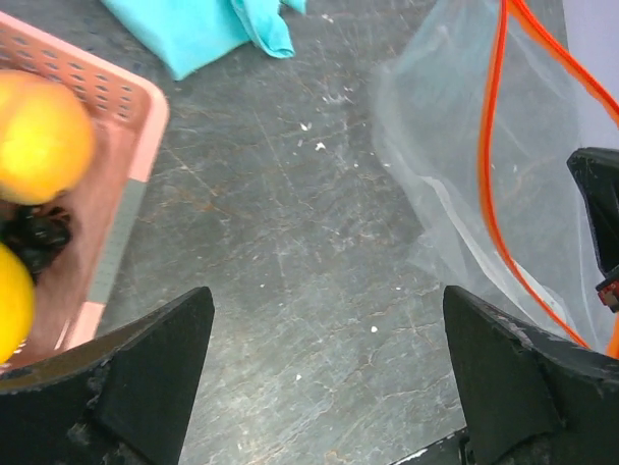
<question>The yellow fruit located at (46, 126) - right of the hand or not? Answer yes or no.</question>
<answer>No.</answer>
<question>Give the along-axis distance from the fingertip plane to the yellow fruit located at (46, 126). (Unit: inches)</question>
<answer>4.8 inches ahead.</answer>
